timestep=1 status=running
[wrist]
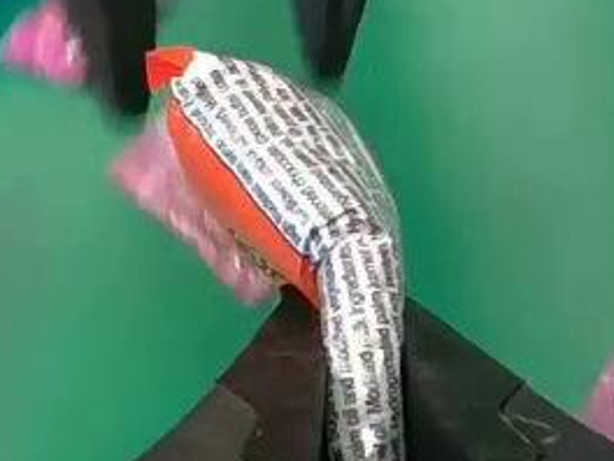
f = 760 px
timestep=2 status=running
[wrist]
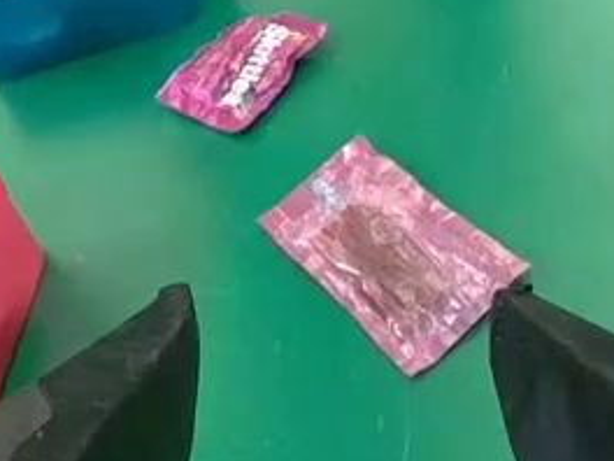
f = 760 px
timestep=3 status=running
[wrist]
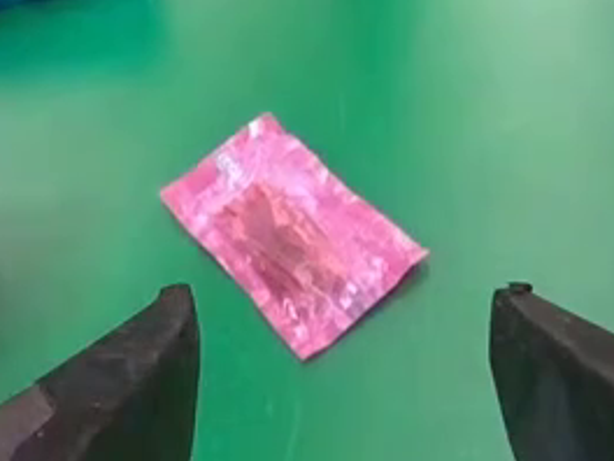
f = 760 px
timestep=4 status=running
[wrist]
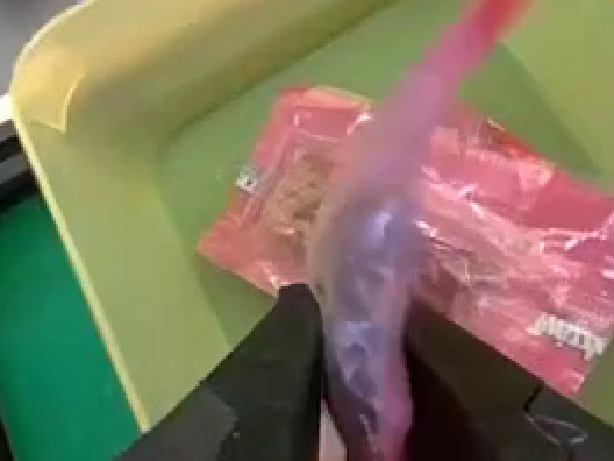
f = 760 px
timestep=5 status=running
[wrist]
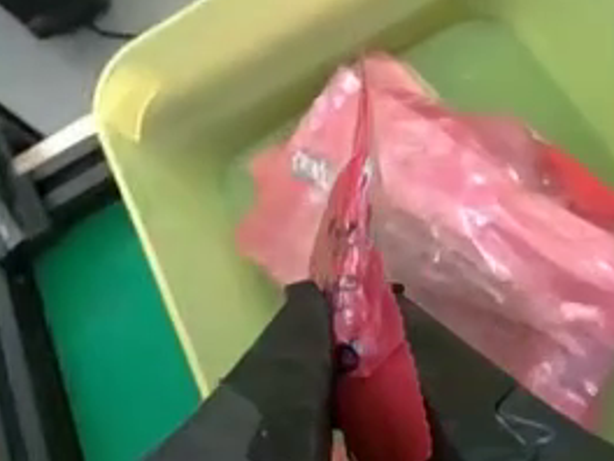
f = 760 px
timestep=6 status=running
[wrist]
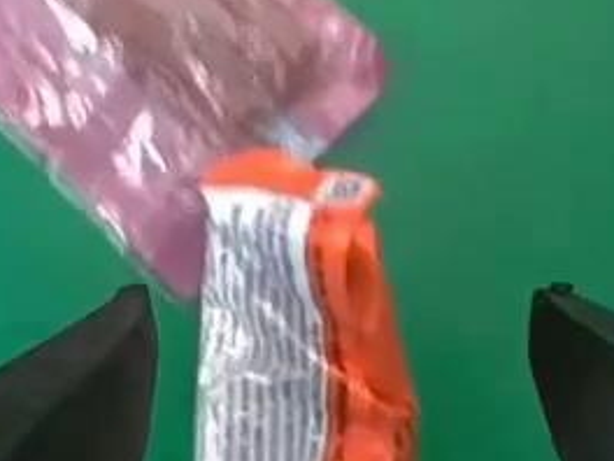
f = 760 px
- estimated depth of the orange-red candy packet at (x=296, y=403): 12 cm
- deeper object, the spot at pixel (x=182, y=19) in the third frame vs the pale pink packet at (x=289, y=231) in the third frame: the spot at pixel (x=182, y=19) in the third frame
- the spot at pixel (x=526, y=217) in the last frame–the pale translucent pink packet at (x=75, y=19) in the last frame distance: 10 cm
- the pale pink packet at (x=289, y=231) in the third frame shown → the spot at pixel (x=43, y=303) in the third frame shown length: 11 cm
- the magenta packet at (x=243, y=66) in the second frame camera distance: 42 cm
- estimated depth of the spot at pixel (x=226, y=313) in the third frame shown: 30 cm
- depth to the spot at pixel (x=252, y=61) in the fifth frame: 23 cm
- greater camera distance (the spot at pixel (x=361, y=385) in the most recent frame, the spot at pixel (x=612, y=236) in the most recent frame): the spot at pixel (x=612, y=236) in the most recent frame
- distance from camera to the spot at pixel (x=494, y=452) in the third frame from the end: 6 cm
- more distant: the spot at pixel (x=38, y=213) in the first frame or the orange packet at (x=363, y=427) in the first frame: the spot at pixel (x=38, y=213) in the first frame
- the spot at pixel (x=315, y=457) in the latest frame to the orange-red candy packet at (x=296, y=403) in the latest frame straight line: 1 cm
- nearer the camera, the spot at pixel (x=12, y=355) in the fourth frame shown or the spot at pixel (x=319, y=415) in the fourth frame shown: the spot at pixel (x=319, y=415) in the fourth frame shown
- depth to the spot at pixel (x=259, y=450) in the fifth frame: 6 cm
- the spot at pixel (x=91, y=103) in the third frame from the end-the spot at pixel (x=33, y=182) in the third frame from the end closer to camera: the spot at pixel (x=91, y=103) in the third frame from the end
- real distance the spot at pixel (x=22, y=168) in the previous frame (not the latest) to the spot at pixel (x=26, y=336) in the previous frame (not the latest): 6 cm
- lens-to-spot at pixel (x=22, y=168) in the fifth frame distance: 27 cm
